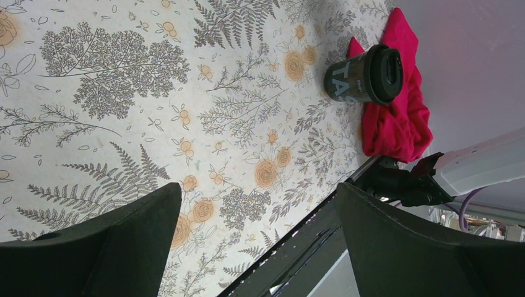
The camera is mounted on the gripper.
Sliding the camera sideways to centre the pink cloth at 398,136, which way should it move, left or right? Right
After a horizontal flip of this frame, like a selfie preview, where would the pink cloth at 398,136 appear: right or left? Left
